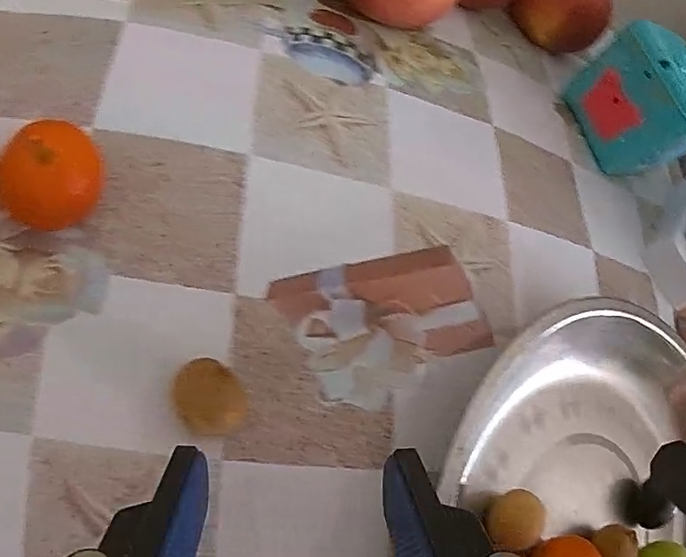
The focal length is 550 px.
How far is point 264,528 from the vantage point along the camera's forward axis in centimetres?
17.6

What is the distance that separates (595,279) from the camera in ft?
0.951

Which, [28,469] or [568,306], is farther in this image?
[568,306]

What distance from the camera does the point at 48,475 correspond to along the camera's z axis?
15.3cm

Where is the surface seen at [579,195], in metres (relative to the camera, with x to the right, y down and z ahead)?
(0.146, -0.052, 0.311)

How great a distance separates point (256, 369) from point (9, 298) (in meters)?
0.095

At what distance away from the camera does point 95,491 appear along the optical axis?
0.518 ft

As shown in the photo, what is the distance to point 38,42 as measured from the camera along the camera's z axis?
20.2 cm

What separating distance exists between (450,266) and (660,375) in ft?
0.470

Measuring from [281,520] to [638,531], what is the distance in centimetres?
20.7

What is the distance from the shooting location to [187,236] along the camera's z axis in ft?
0.664

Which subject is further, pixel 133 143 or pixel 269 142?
pixel 269 142

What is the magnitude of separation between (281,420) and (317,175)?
106 mm

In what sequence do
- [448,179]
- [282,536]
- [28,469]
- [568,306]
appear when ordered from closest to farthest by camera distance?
[28,469] → [282,536] → [568,306] → [448,179]

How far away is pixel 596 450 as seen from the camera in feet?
0.825

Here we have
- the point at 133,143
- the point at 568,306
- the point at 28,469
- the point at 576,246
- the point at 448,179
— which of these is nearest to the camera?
the point at 28,469

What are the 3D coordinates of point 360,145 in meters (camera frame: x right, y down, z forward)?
(0.009, -0.062, 0.250)

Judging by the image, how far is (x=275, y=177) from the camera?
226 mm

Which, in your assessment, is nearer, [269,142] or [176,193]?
[176,193]

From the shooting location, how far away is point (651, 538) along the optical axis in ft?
0.820

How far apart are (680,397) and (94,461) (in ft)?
0.979

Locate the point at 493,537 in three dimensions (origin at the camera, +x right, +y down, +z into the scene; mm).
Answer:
(64, 105, 200)

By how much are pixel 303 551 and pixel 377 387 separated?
0.230 ft
